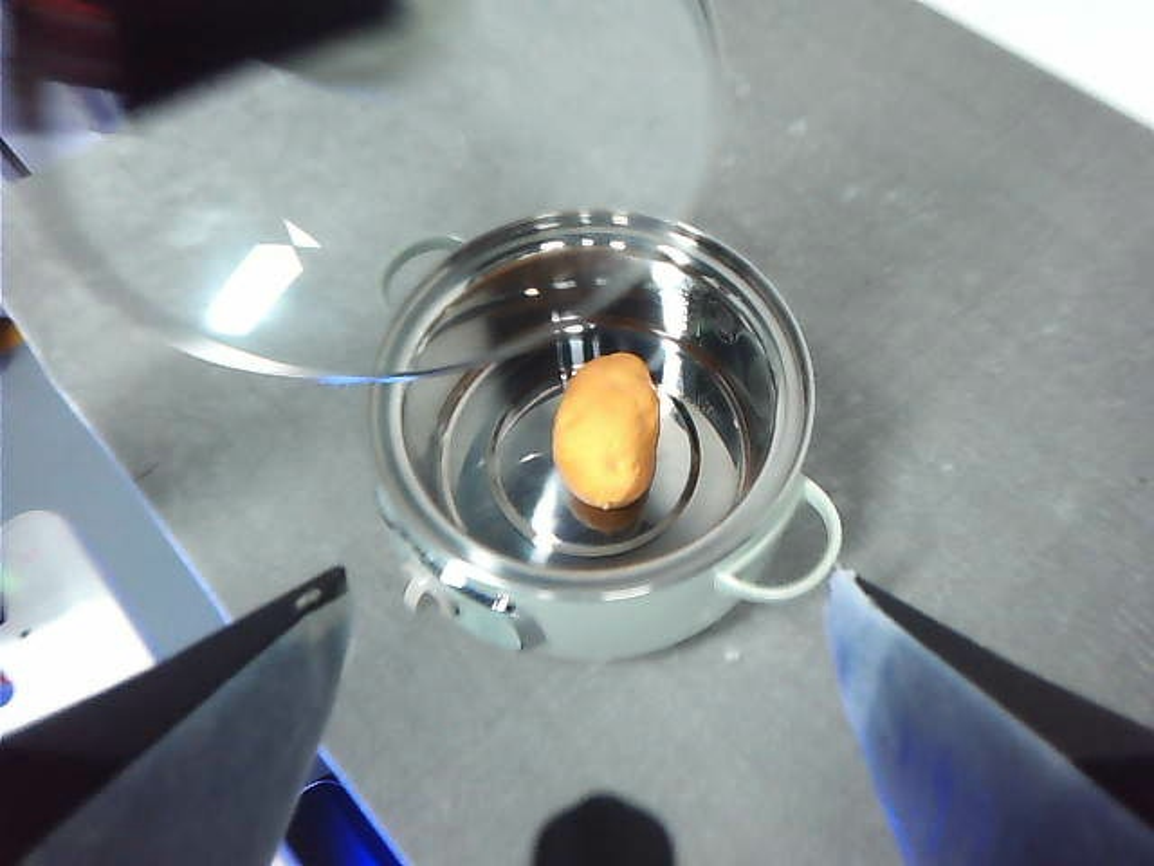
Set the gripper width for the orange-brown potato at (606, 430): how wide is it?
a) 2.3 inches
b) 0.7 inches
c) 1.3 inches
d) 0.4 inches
a) 2.3 inches
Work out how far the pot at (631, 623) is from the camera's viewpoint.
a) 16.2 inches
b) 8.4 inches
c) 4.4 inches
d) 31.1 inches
a) 16.2 inches
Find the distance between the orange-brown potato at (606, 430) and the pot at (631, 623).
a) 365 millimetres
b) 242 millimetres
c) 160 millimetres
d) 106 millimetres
d) 106 millimetres
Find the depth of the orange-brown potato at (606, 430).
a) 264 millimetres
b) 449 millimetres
b) 449 millimetres
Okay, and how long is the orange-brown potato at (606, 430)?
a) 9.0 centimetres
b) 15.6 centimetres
a) 9.0 centimetres
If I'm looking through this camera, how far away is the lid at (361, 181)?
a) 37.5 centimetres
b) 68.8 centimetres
b) 68.8 centimetres
